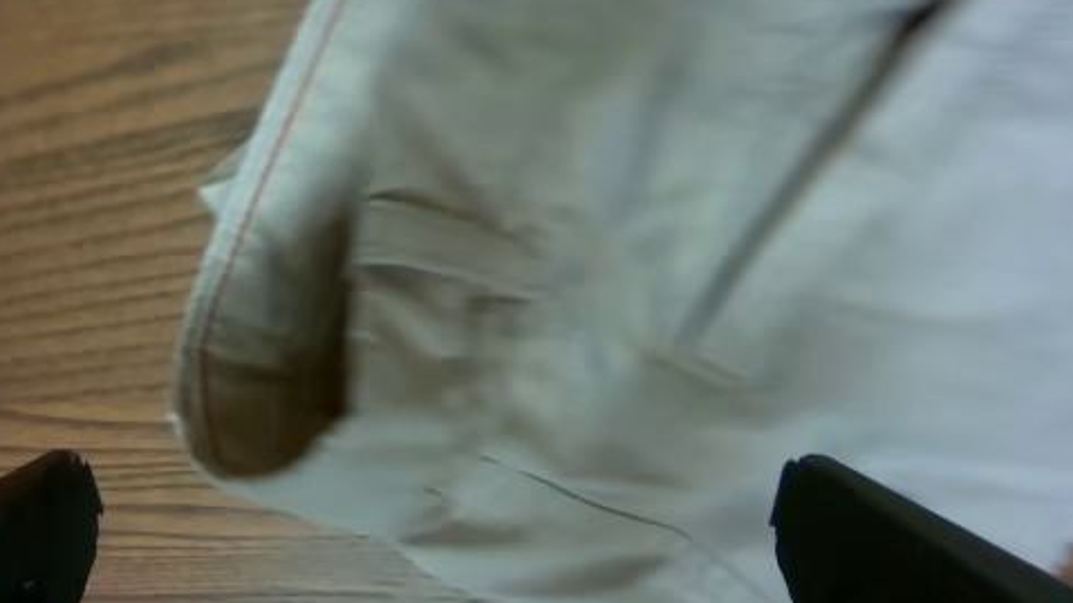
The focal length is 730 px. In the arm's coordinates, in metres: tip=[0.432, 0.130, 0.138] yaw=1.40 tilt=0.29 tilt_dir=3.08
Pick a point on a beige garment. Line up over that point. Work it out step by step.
Beige garment: pixel (652, 238)
Spot straight below the gripper: (450, 273)
Offset right in the image ≈ 0.064 m
Offset up in the image ≈ 0.012 m
Image right, in the arm's axes = (cos(yaw), sin(yaw)) = (cos(1.40), sin(1.40)) = (0.170, 0.985)
Image up, in the arm's axes = (-sin(yaw), cos(yaw)) = (-0.985, 0.170)
Move = offset right × image right + offset up × image up = 0.064 × (0.170, 0.985) + 0.012 × (-0.985, 0.170) = (-0.001, 0.065) m
Target = tip + move = (0.432, 0.130) + (-0.001, 0.065) = (0.431, 0.195) m
Distance to move = √((-0.001)² + 0.065²) = 0.065 m
Lined up before moving (within 0.02 m)? 0.065 ≥ 0.02, so no
